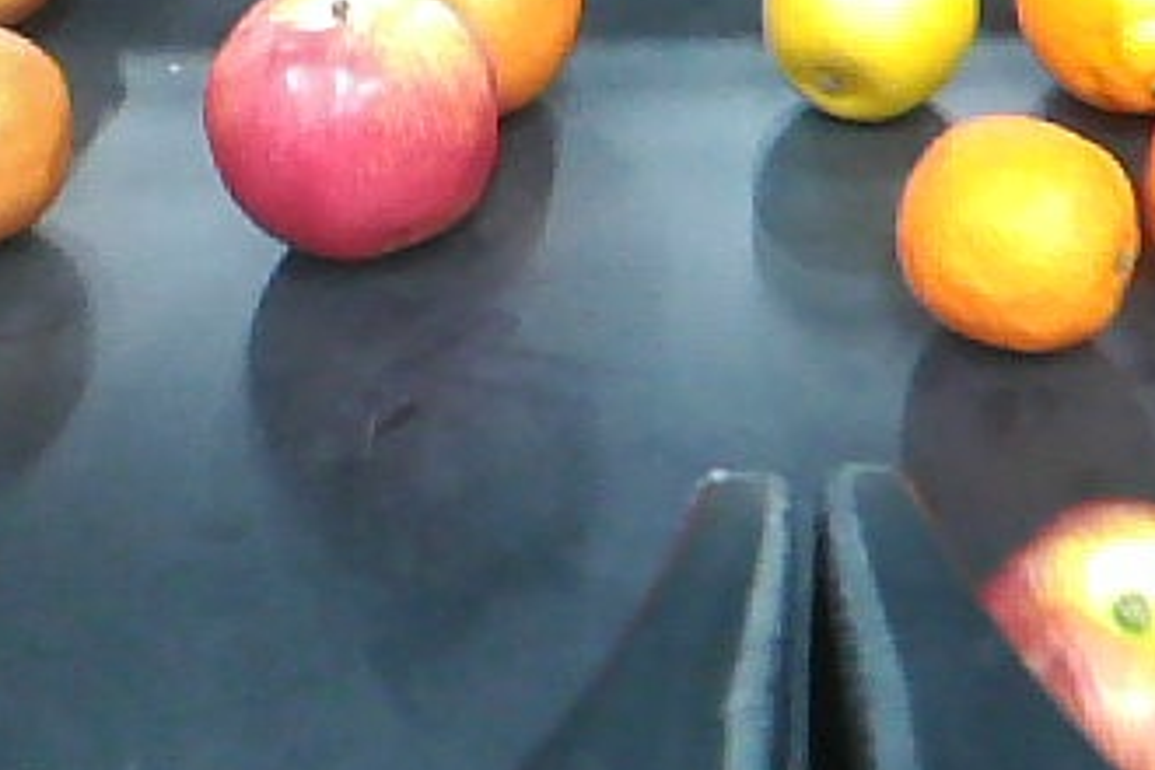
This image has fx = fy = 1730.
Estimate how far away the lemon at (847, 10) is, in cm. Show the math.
Physical size ≈ 8.0 cm
Edges: (764, 10), (978, 10)
Apparent size = 978 - 764 = 214 px
Distance = focal length · physical size / apparent size = 1730 · 8.0 / 214 = 64.7 cm
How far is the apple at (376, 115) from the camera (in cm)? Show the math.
Physical size ≈ 9.1 cm
Edges: (204, 115), (495, 115)
Apparent size = 495 - 204 = 291 px
Distance = focal length · physical size / apparent size = 1730 · 9.1 / 291 = 54.1 cm
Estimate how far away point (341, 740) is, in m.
0.418
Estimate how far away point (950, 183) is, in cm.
52.2
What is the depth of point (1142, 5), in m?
0.651
